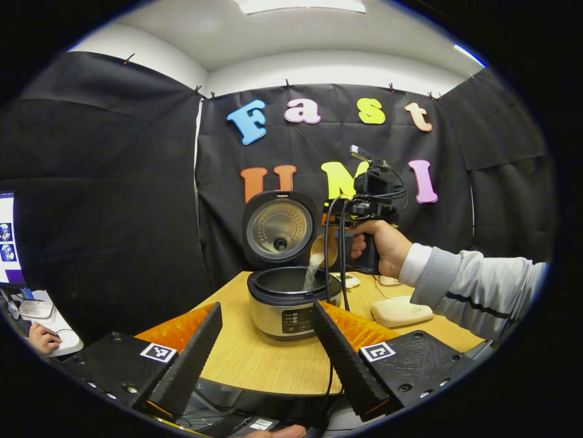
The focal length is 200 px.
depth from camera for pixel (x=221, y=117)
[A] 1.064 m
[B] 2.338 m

A

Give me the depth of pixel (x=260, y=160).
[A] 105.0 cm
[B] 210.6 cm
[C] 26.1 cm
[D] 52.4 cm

A

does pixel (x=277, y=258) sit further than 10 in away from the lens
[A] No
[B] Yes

B

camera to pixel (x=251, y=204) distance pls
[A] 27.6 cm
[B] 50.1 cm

B

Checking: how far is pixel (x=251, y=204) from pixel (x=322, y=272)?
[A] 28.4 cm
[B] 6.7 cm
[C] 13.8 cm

A

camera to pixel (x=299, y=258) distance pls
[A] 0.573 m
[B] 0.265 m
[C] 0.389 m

A

